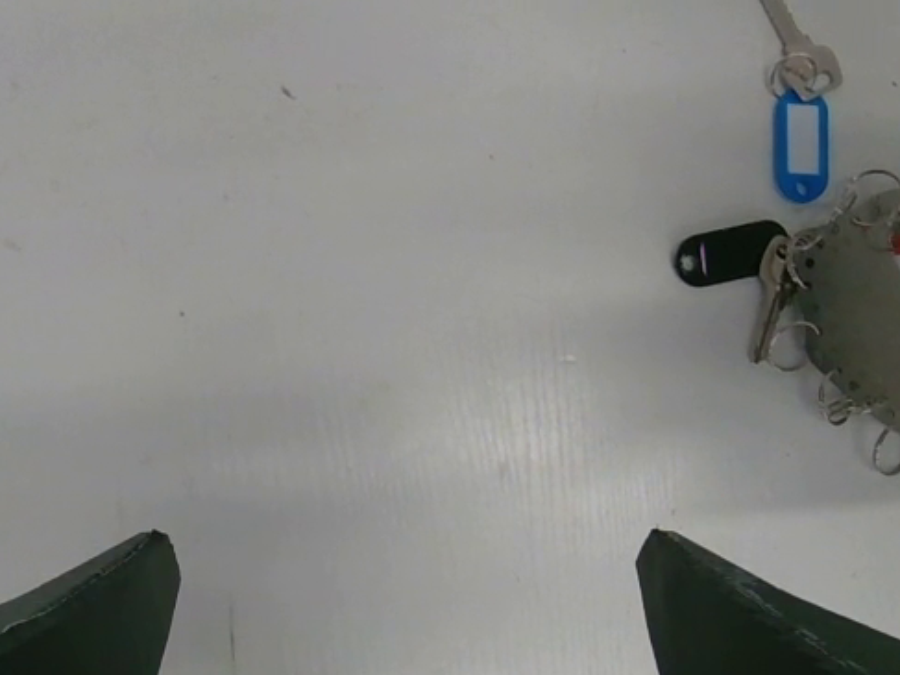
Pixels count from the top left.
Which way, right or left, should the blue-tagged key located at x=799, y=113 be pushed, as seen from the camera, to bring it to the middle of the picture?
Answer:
left
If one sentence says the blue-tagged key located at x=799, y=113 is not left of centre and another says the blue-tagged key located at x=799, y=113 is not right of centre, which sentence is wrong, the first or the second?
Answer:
the second
